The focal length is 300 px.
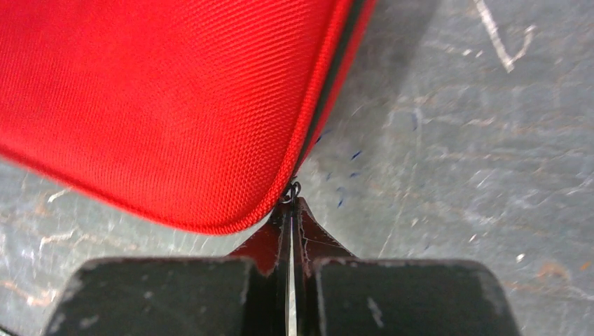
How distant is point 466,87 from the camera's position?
18.4 centimetres

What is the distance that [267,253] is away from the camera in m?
0.081

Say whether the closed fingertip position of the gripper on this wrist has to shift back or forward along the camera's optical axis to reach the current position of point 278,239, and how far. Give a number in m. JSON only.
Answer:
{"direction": "back", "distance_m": 0.057}

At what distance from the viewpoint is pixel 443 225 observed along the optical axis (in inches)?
7.99

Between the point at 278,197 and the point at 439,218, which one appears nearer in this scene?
the point at 278,197

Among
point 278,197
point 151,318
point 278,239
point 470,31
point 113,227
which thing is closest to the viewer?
point 151,318

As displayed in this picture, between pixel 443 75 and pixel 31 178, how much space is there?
0.321m

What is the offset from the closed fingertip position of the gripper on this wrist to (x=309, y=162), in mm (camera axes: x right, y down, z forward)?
(12, -21, 59)

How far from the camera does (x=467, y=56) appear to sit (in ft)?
0.594

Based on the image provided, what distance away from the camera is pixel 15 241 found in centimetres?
26.3

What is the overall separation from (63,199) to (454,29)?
0.313m

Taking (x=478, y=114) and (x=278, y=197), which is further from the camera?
(x=478, y=114)

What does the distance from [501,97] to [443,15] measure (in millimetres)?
61

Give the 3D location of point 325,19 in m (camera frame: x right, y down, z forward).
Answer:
(0.012, -0.059, 0.119)

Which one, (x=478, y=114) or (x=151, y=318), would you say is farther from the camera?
(x=478, y=114)

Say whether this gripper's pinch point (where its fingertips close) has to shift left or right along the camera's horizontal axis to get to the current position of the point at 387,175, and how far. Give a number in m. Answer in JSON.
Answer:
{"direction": "right", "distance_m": 0.063}

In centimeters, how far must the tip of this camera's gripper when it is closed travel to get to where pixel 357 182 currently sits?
7.2

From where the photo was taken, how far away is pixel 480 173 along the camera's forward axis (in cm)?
19.3

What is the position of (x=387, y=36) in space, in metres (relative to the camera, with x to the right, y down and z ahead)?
(0.056, -0.082, 0.186)

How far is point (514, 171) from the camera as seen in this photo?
190 mm

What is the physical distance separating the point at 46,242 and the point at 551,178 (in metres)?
0.385

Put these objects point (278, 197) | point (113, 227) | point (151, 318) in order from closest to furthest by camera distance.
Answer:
1. point (151, 318)
2. point (278, 197)
3. point (113, 227)

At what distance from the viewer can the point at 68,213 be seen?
248 millimetres

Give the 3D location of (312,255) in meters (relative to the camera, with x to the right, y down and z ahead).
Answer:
(0.005, 0.023, 0.079)

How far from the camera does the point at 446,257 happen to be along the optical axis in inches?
8.14

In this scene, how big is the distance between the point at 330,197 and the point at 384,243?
0.164ft

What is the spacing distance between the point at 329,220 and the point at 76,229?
21.0cm
